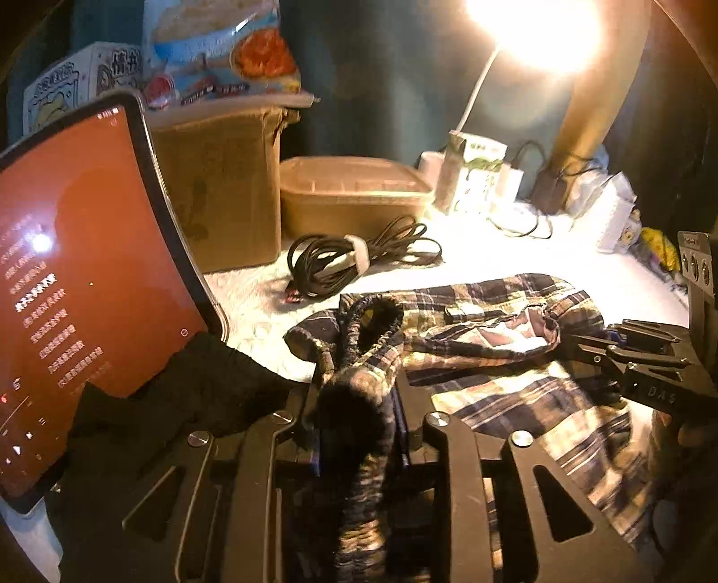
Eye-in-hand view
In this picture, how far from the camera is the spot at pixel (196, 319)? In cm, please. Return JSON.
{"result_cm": 14.3}
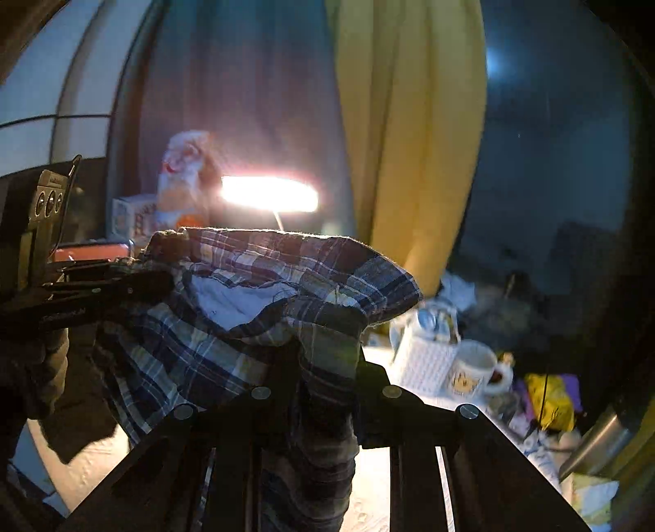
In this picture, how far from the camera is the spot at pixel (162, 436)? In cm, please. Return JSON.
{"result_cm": 4.9}
